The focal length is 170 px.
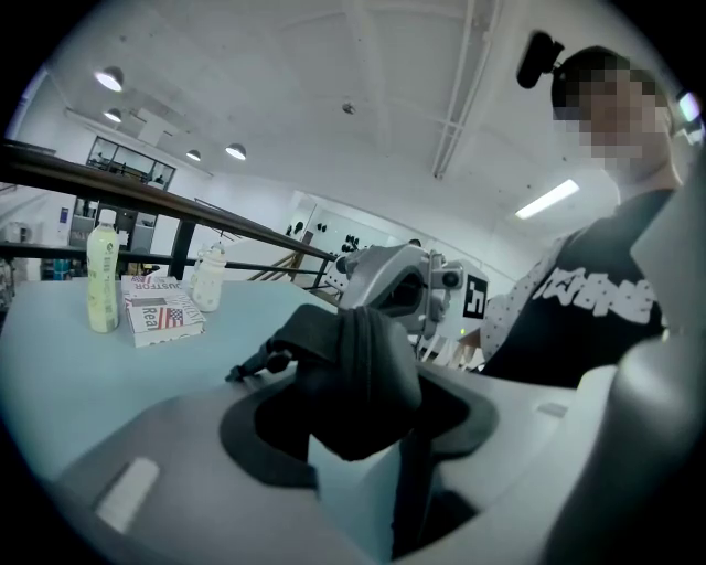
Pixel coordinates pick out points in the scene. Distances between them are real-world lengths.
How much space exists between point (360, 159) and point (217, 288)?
4.190m

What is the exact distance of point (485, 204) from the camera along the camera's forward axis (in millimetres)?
2846

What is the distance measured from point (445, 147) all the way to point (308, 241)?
11.166 feet

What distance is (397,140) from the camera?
2.749 metres

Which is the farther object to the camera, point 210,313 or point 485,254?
point 485,254

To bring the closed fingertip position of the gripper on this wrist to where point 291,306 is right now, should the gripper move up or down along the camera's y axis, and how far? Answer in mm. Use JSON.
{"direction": "down", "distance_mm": 64}

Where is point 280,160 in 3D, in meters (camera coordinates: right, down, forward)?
(-2.208, -3.408, 3.831)

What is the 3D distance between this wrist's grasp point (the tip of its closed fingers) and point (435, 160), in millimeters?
3707

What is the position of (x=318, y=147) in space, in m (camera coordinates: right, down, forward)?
(-1.052, -3.459, 3.545)

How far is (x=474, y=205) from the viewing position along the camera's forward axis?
2.914 metres

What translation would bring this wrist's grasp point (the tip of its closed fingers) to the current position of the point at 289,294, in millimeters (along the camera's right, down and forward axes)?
(-390, 18, 762)

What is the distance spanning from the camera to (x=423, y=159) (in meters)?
2.948

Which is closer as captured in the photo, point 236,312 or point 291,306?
point 236,312

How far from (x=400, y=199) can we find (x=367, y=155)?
138.4 centimetres

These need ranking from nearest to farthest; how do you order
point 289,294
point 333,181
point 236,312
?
point 236,312 → point 289,294 → point 333,181

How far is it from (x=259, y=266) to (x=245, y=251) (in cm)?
201.0

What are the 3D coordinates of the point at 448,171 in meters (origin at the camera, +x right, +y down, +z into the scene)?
(1.759, -2.162, 2.696)

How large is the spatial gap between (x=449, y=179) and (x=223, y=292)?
4036 millimetres

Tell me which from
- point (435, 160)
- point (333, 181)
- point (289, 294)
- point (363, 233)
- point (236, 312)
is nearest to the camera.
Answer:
point (236, 312)

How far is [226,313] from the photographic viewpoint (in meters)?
0.425

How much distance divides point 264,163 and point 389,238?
456.7 cm

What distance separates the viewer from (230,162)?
4253 millimetres

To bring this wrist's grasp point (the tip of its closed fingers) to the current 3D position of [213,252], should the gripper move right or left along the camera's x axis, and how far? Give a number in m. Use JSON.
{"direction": "left", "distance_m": 0.395}

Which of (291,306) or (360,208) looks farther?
(360,208)

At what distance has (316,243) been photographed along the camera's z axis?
5.770 metres

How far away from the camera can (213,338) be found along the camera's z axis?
311mm

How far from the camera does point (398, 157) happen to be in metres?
3.201
